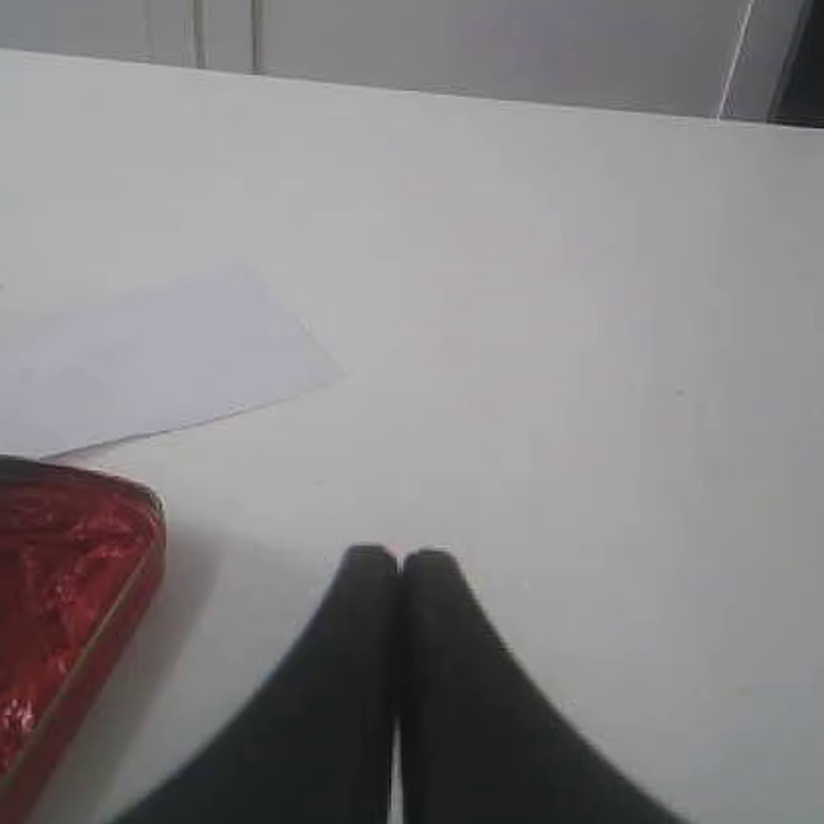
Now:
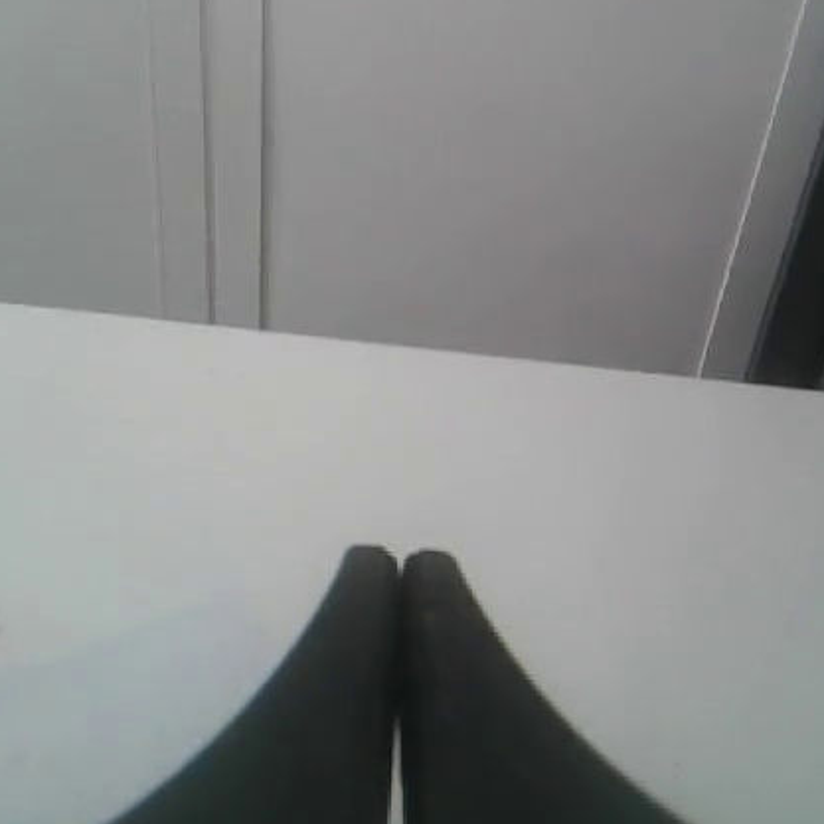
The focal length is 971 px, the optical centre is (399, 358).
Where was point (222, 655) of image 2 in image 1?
[226, 310]
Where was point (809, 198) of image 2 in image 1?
out of view
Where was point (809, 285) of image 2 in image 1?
[816, 75]
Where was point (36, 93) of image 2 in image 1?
out of view
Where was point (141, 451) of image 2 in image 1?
[137, 161]
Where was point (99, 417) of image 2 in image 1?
[94, 136]
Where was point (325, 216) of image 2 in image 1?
[320, 8]
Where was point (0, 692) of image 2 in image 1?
[5, 331]
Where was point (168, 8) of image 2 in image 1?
out of view
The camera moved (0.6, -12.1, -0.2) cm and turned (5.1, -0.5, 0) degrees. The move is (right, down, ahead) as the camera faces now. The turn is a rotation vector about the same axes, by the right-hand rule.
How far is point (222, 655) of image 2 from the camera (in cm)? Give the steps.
Match in image 1: (226, 310)
Lens distortion: small
Without the rotation = (226, 310) rotated by (-5.1, 0.5, 0) degrees = (235, 396)
Disparity in y = 396 - 655 = -259 px
Pixels from centre = 396 - 358 = 38 px
Depth = (focal length * move down - pixels from centre * move ahead) / disparity = (971 * (-12.1) - 38 * (-0.2)) / (-259) = (-11749.1 - (-7.6)) / (-259) = -11741.5 / (-259) = 45.3 cm
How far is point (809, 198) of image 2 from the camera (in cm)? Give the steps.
Match in image 1: out of view, so can't triangulate
Depth by eye: about 97.7 cm
